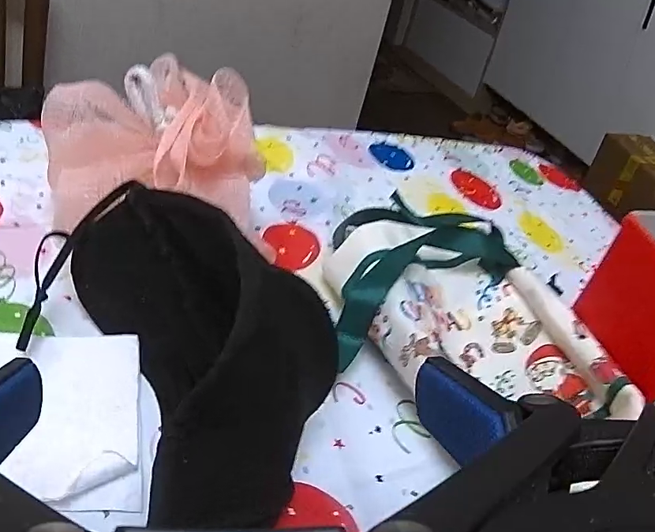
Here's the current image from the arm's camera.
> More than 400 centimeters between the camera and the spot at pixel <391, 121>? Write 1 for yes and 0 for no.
0
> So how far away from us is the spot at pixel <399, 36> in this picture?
From where the picture was taken, the spot at pixel <399, 36> is about 299.5 centimeters away.
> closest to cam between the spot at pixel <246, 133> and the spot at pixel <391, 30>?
Between the spot at pixel <246, 133> and the spot at pixel <391, 30>, the one more in the foreground is the spot at pixel <246, 133>.
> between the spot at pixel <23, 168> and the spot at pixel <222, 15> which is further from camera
Measured from the camera, the farther of the spot at pixel <23, 168> and the spot at pixel <222, 15> is the spot at pixel <222, 15>.
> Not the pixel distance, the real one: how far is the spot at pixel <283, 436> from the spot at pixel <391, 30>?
As the crow flies, the spot at pixel <283, 436> to the spot at pixel <391, 30> is 311.4 centimeters.
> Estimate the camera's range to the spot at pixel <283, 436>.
The camera sees the spot at pixel <283, 436> at a depth of 19.1 centimeters.
